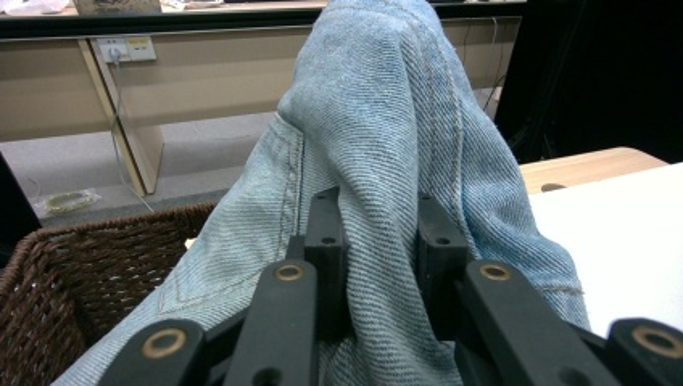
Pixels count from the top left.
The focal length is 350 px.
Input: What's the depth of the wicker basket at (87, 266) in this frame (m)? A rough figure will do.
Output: 0.26 m
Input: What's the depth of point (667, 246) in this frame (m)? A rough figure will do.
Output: 0.42 m
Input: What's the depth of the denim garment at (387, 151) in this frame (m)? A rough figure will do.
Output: 0.09 m
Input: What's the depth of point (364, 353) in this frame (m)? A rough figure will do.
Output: 0.08 m
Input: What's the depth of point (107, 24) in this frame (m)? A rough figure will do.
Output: 0.90 m
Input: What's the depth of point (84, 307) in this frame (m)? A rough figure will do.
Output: 0.27 m
